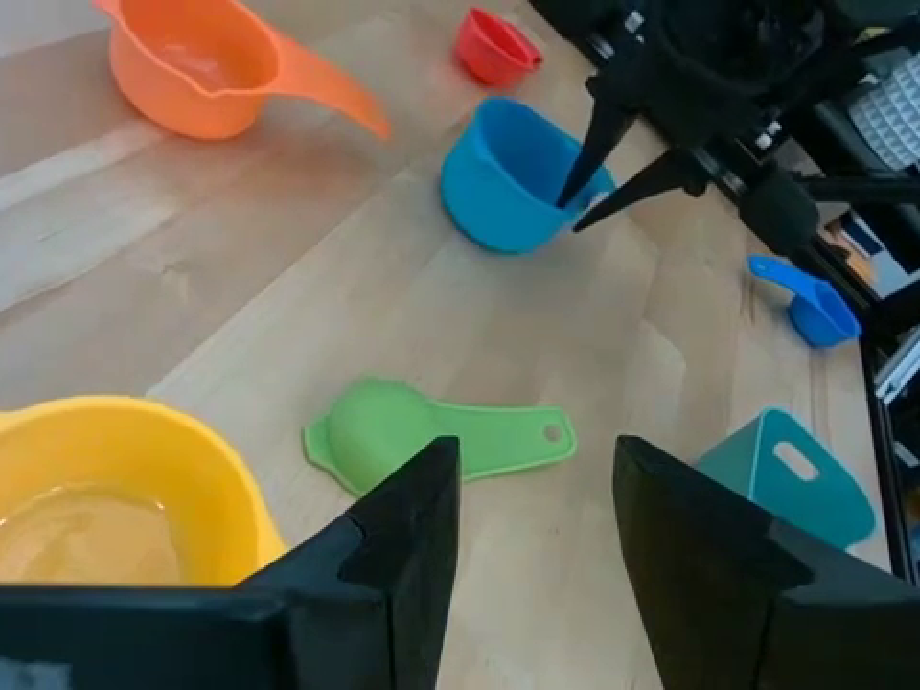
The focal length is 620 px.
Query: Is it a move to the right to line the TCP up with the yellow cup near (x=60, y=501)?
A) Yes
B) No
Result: B) No
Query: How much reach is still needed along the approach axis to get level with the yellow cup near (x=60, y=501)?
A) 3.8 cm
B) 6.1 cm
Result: B) 6.1 cm
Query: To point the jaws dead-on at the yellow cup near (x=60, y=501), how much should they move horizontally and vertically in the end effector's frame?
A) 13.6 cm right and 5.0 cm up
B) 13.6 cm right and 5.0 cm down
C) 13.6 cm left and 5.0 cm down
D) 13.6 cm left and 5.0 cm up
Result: C) 13.6 cm left and 5.0 cm down
